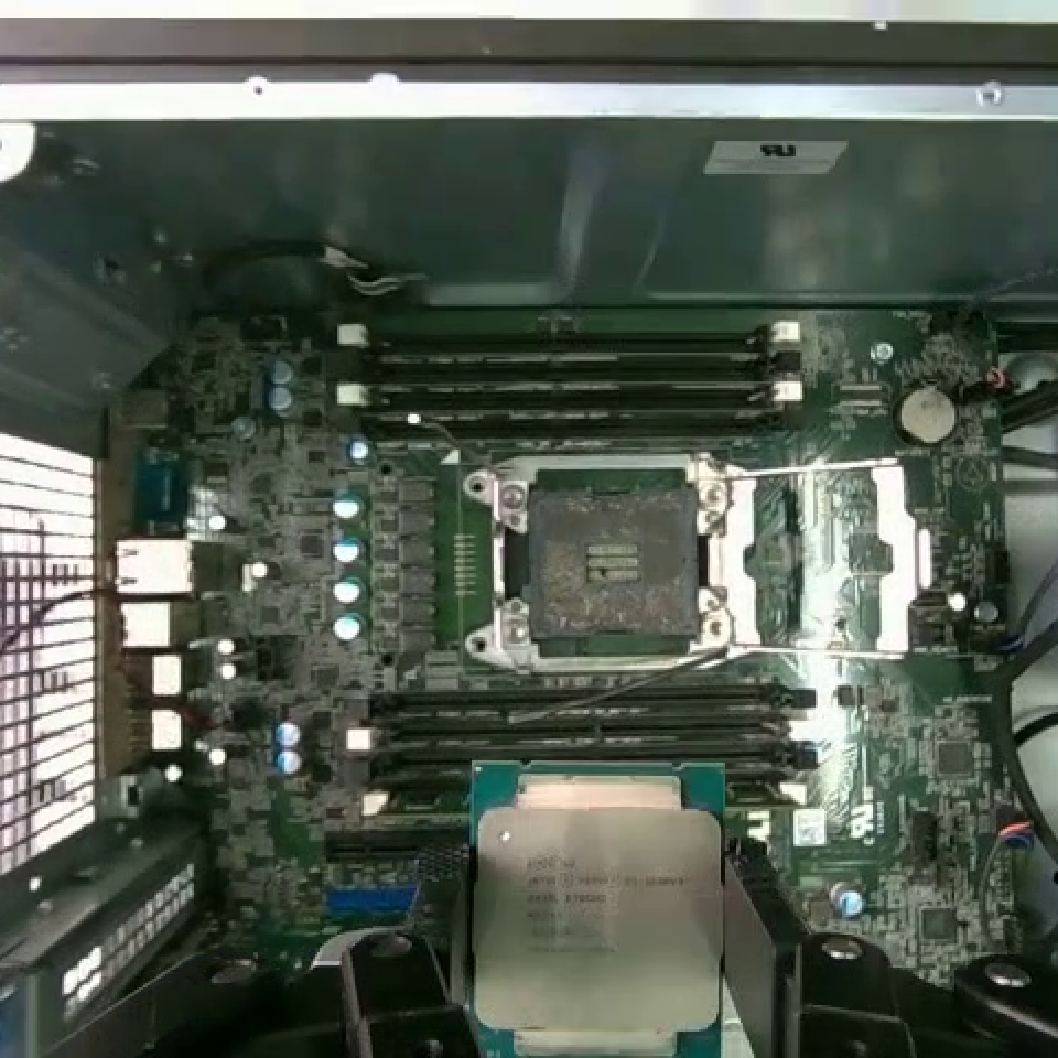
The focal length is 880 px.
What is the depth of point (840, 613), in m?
0.312
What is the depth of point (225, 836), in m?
0.301
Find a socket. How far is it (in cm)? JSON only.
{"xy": [609, 565], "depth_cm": 30.7}
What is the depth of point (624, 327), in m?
0.311
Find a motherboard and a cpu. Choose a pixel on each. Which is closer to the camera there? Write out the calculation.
Motherboard: at (924, 761), depth ≈ 31.1 cm
Cpu: at (596, 900), depth ≈ 15.0 cm
Comparison: 15.0 < 31.1
Closer: cpu
